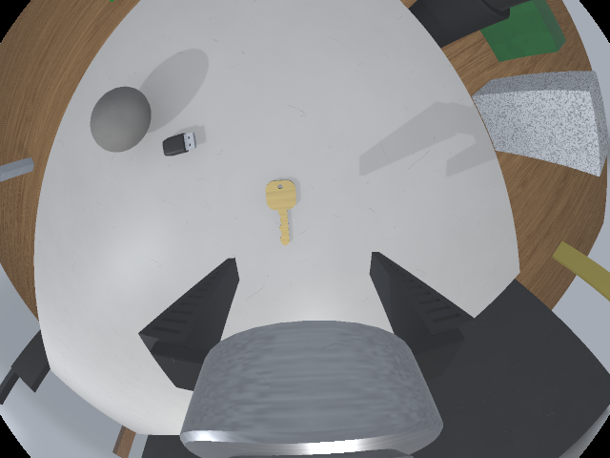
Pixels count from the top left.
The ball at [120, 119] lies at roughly 11 centimetres from the camera.
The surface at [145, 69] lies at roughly 13 centimetres from the camera.
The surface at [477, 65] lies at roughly 78 centimetres from the camera.
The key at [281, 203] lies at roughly 19 centimetres from the camera.
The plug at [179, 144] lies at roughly 15 centimetres from the camera.
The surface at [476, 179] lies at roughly 19 centimetres from the camera.
